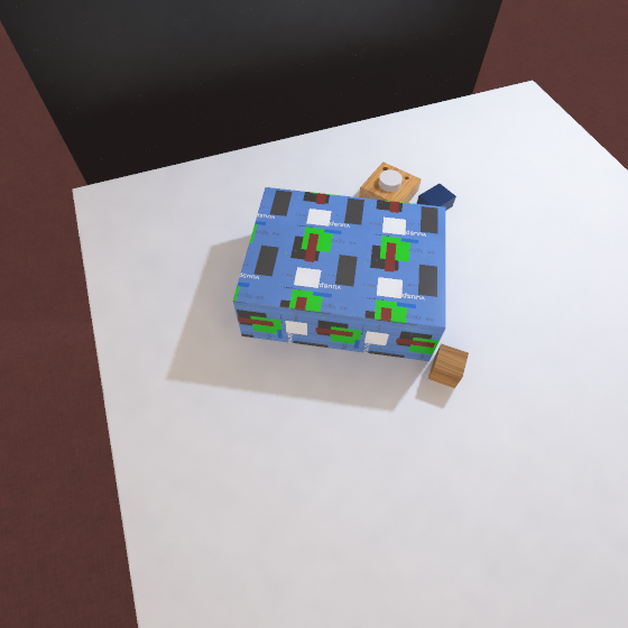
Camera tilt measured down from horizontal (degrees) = 58
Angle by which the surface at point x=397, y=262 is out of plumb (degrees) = 90
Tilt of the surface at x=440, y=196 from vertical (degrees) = 89
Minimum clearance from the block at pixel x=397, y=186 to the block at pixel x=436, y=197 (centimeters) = 1.3
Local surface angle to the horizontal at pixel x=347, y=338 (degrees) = 90
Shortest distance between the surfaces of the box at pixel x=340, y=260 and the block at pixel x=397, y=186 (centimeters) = 5.6
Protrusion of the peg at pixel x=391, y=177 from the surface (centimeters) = 1.3
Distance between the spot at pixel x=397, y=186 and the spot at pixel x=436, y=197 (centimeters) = 6.3
